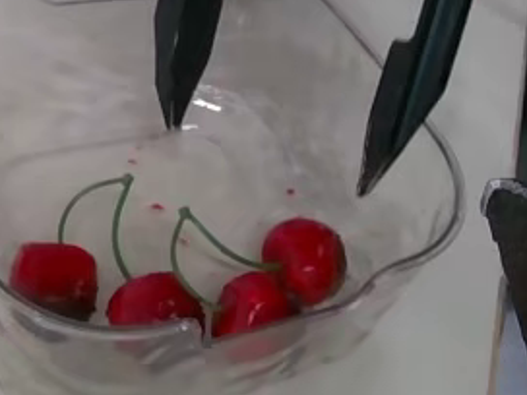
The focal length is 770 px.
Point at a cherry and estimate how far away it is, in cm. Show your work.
Location: (307, 252)
Edges: (282, 223), (334, 293)
Apparent size = sqrt((334 - 282)**2 + (293 - 223)**2) = 87 px
True size ~ 3.0 cm
Distance from the camera = focal length * true size / apparent size = 770 * 3.0 / 87 = 26.6 cm
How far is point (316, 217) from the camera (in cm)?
29.8
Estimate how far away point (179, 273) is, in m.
0.27
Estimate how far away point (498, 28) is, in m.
0.40
